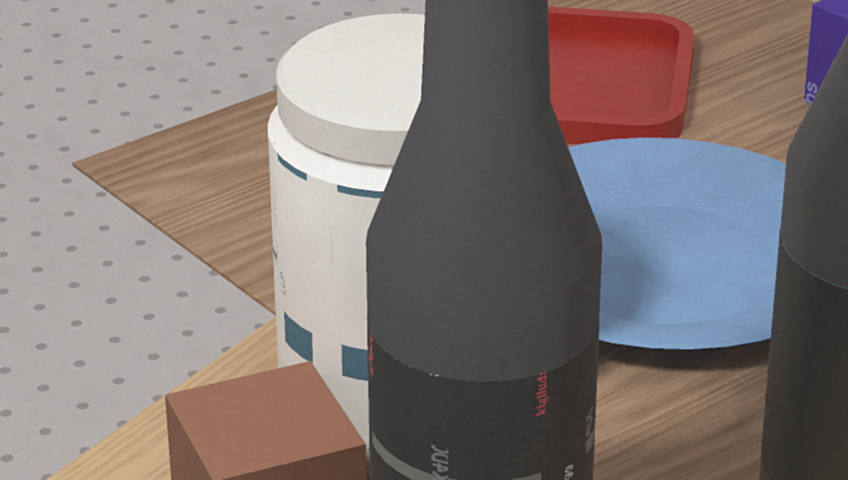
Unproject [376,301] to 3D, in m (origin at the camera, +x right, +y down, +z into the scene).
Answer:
(-0.012, 0.015, 0.609)

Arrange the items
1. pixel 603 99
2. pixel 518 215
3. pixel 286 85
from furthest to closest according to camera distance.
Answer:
pixel 603 99 > pixel 286 85 > pixel 518 215

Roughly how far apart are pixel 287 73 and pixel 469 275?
14.5cm

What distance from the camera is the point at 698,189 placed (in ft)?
2.918

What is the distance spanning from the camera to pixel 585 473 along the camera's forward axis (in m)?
0.636

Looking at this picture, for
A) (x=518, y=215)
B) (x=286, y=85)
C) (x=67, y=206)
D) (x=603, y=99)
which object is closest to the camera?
(x=518, y=215)

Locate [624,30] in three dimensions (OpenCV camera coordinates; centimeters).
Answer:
(8.3, -8.7, 100.9)

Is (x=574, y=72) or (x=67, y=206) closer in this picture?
(x=574, y=72)

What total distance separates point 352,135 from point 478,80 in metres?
0.119

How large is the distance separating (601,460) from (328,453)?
10.9 centimetres

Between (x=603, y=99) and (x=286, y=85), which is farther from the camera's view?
(x=603, y=99)

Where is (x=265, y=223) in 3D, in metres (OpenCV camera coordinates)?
(-0.058, -0.006, 0.886)

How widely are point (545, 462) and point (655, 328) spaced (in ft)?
0.639

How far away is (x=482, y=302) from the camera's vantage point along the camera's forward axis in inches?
23.18

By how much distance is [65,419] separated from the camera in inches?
75.83

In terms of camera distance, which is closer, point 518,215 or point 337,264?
point 518,215

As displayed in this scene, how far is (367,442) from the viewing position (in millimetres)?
739

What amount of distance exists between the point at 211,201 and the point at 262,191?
0.020 m

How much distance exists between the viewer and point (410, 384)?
1.998ft

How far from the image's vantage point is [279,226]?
2.379ft

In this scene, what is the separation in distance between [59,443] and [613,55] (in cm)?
100.4

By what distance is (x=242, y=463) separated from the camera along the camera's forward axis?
687mm

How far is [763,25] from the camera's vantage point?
1022 mm
